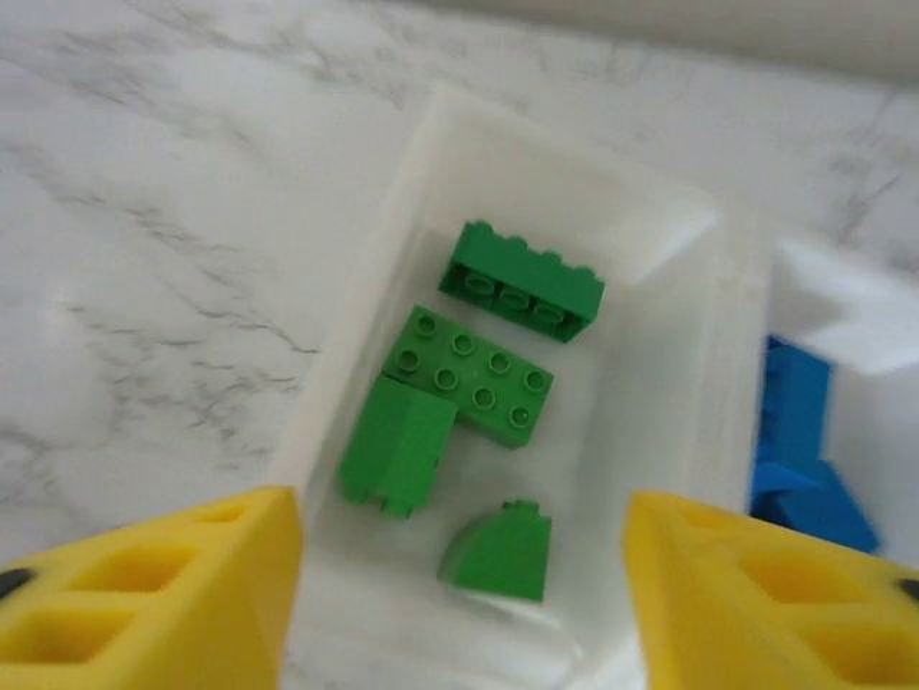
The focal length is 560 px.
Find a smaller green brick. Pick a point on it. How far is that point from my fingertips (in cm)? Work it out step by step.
Where the fingertips would meet: at (463, 518), depth ~ 9.5 cm
Smaller green brick: at (498, 554), depth ~ 19.6 cm
Forward = object depth - fingertip depth = 19.6 - 9.5 = 10.1 cm
Right of the fingertips ~ 1.4 cm
Down from the fingertips ~ 4.4 cm
Distance = sqrt(forward**2 + right**2 + down**2) = sqrt(10.1**2 + 1.4**2 + 4.4**2) = 11.1 cm
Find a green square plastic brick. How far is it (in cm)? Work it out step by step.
Position in the image: (397, 446)
Edge pixels: (378, 496), (418, 390)
Apparent span = sqrt((418 - 378)**2 + (496 - 390)**2) = 113 px
Physical span ~ 3.9 cm
Depth = focal length * physical span / apparent span = 560 * 3.9 / 113 = 19.3 cm
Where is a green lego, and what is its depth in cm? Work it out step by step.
Position in the image: (496, 273)
Edge pixels: (454, 253), (597, 313)
Apparent span = sqrt((597 - 454)**2 + (313 - 253)**2) = 155 px
Physical span ~ 6.3 cm
Depth = focal length * physical span / apparent span = 560 * 6.3 / 155 = 22.8 cm
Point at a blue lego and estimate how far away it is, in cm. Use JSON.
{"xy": [827, 513], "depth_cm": 22.0}
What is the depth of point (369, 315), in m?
0.16
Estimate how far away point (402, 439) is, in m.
0.20
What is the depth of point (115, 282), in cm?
22.4
